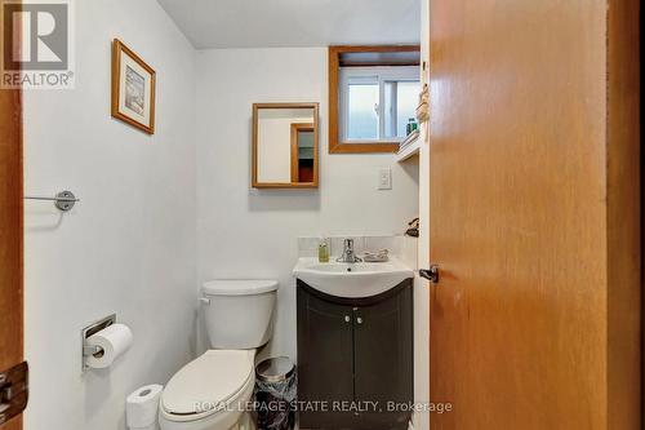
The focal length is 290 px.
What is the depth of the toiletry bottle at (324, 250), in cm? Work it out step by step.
Edges: (324, 238), (324, 262)
Real size ~ 14.2 cm
Apparent size = 262 - 238 = 24 px
Distance = focal length * real size / apparent size = 290 * 14.2 / 24 = 171.6 cm
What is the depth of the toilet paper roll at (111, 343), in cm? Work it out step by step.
Edges: (83, 361), (132, 333)
Real size ~ 18.6 cm
Apparent size = sqrt((132 - 83)**2 + (361 - 333)**2) = 56 px
Distance = focal length * real size / apparent size = 290 * 18.6 / 56 = 96.3 cm
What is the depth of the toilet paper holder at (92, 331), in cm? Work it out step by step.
Edges: (104, 317), (84, 369)
Real size ~ 18.4 cm
Apparent size = sqrt((104 - 84)**2 + (369 - 317)**2) = 56 px
Distance = focal length * real size / apparent size = 290 * 18.4 / 56 = 95.3 cm
